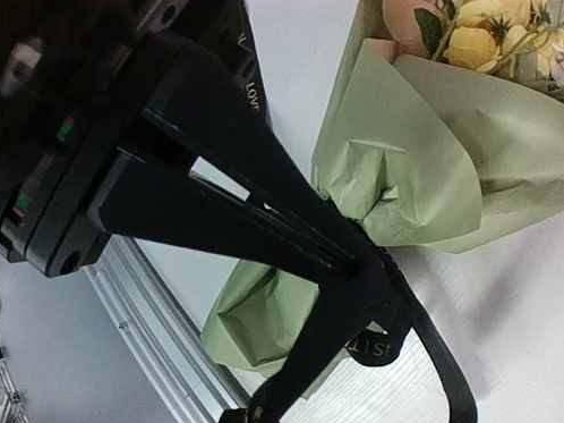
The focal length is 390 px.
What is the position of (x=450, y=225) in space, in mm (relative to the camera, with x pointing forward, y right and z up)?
(209, 96, -7)

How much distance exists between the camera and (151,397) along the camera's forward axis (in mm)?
416

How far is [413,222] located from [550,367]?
163 mm

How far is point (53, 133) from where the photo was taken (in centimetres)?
8.3

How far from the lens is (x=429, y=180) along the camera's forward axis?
0.696ft

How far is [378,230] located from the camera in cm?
26.2

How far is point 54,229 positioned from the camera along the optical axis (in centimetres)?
8.3

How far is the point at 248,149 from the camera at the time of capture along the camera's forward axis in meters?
0.091

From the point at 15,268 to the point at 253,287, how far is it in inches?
23.97

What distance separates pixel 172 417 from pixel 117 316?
14.5cm

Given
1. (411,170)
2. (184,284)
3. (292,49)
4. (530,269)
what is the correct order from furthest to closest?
(184,284) > (292,49) > (530,269) > (411,170)

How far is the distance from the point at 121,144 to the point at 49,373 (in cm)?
66.1

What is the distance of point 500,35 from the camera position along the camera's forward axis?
23.8 cm

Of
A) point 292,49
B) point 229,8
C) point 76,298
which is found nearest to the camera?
point 229,8

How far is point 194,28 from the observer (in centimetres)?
11.1

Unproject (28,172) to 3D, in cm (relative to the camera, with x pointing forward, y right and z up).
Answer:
(8.3, -6.2, 1.0)

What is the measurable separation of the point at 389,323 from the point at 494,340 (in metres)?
0.099

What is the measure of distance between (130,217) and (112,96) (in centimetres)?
2.9

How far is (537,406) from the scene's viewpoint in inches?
9.16

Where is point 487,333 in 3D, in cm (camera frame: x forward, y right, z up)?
(26.2, 15.9, -9.1)

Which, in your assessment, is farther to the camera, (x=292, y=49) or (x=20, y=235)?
(x=292, y=49)

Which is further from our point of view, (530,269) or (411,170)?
(530,269)

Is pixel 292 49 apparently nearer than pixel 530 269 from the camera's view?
No
